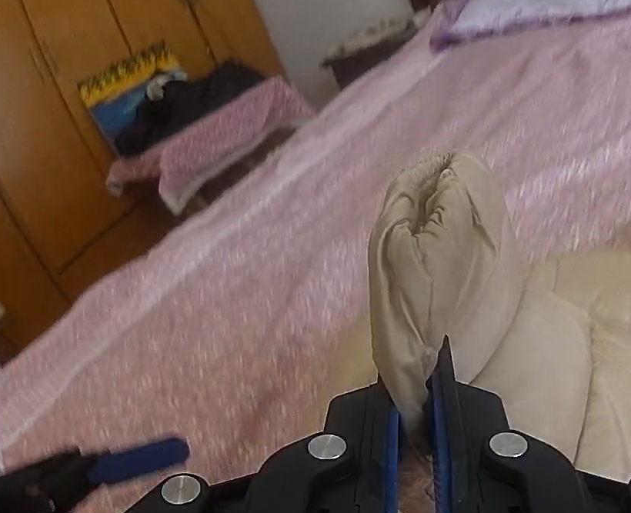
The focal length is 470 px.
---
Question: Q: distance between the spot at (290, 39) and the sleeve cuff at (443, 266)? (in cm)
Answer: 249.0

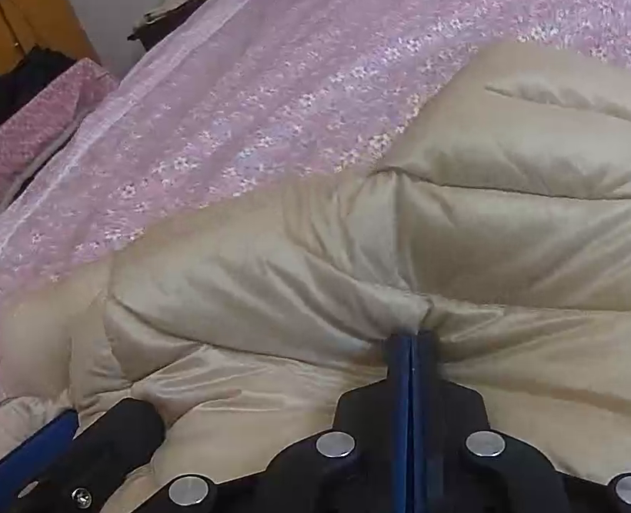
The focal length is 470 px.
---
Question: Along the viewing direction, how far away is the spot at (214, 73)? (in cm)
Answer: 57.3

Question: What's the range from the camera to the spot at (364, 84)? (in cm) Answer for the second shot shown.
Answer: 31.8

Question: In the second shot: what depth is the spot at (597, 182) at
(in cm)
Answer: 9.8

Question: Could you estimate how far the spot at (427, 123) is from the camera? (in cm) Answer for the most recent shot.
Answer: 11.7

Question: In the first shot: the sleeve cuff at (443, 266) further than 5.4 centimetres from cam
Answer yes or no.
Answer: yes

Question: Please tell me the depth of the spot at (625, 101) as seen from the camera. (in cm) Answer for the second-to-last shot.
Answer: 47.0

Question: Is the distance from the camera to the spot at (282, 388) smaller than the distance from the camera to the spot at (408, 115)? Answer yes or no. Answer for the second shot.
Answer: yes

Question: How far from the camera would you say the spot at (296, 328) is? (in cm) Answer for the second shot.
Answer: 11.9

